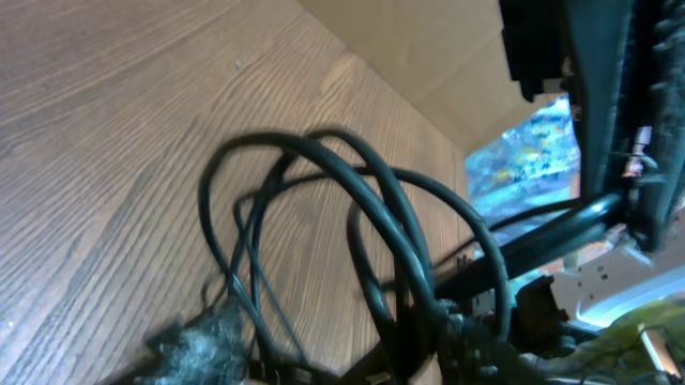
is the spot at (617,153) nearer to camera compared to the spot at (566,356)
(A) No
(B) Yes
B
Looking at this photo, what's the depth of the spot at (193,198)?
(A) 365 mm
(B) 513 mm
A
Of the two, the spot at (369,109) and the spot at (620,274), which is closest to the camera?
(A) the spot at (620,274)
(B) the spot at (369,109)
A
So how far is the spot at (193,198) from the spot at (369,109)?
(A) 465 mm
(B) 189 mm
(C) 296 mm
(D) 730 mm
A
